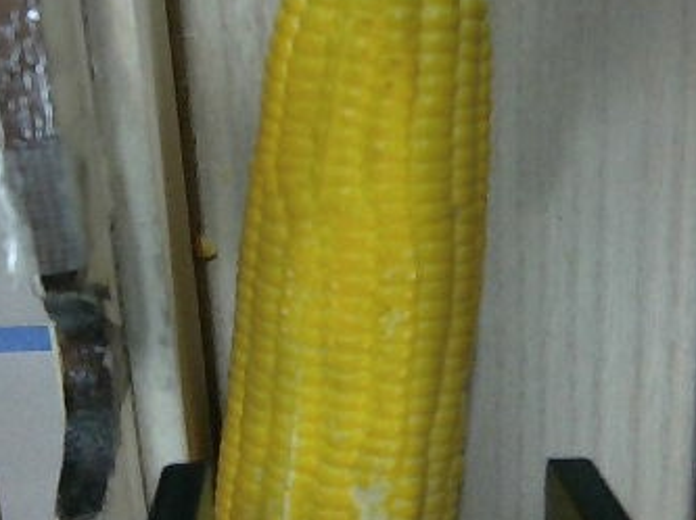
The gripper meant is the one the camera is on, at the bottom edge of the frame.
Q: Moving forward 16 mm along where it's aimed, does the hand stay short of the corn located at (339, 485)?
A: yep
